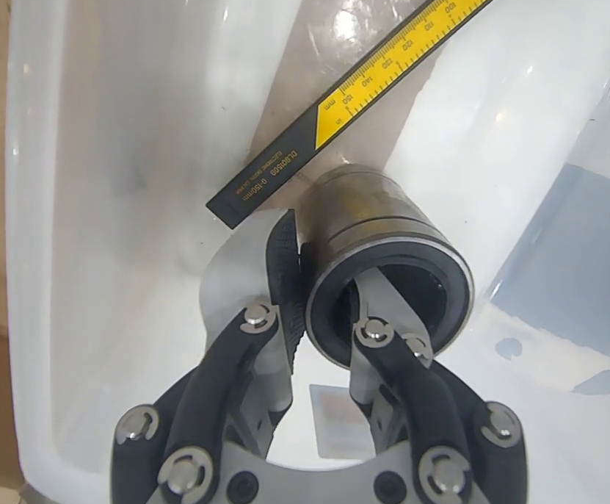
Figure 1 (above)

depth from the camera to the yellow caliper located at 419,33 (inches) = 4.9
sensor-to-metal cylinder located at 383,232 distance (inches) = 4.2
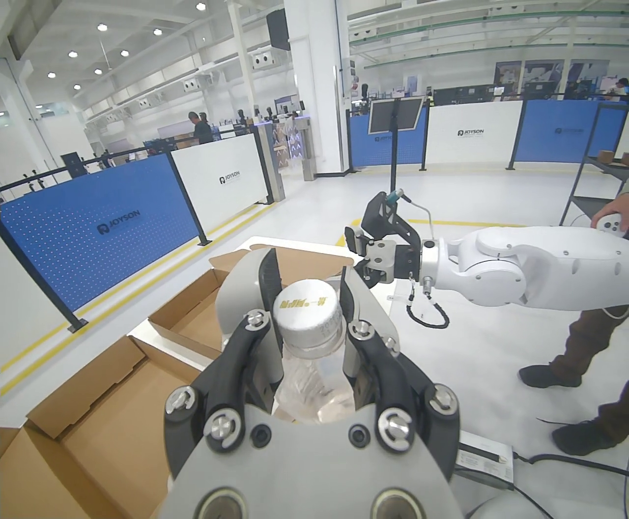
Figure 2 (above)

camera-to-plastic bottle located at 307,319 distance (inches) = 4.4
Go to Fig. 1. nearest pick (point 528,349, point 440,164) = point 440,164
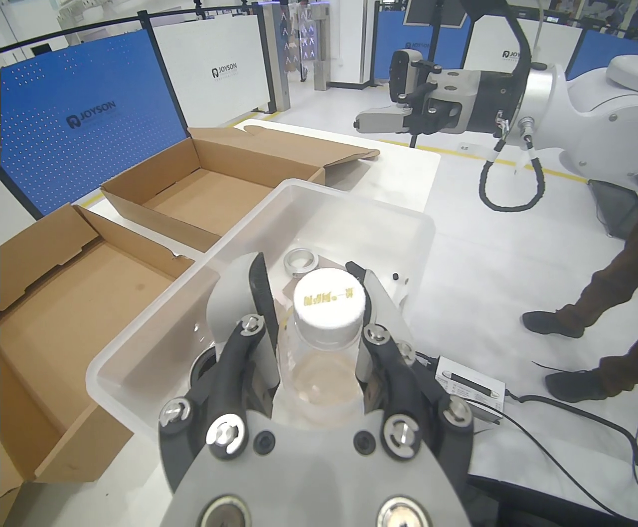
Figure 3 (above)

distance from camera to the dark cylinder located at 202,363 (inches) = 7.3
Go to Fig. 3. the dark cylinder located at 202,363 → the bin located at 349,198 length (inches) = 9.0
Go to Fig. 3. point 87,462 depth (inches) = 6.9
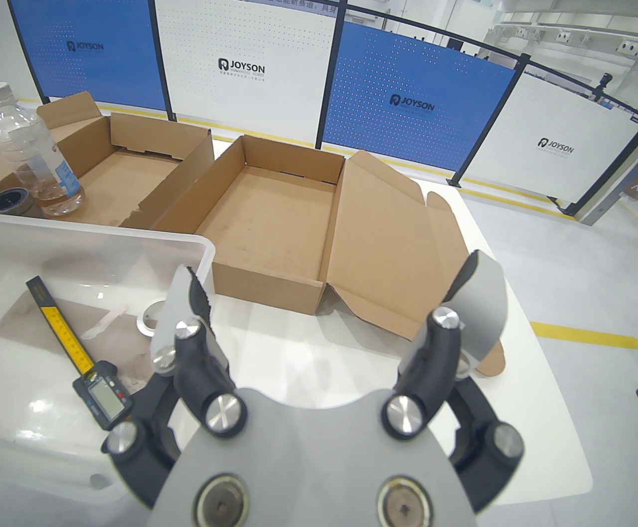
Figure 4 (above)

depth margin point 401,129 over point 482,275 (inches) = 82.1
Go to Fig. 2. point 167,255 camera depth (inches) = 102.5
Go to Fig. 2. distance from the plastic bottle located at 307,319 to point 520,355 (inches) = 60.7
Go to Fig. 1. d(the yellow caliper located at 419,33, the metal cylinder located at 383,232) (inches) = 3.2
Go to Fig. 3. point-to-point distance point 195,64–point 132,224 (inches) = 104.2
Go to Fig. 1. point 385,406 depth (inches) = 3.3
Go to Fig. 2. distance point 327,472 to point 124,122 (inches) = 176.6
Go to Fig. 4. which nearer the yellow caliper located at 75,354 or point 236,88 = yellow caliper located at 75,354
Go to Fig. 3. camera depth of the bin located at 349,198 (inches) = 11.1
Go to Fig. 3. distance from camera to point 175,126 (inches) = 87.2
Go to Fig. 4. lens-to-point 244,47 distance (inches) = 72.7
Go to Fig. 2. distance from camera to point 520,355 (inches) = 44.8
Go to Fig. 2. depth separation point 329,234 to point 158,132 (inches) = 28.6
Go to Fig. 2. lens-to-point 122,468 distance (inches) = 13.2
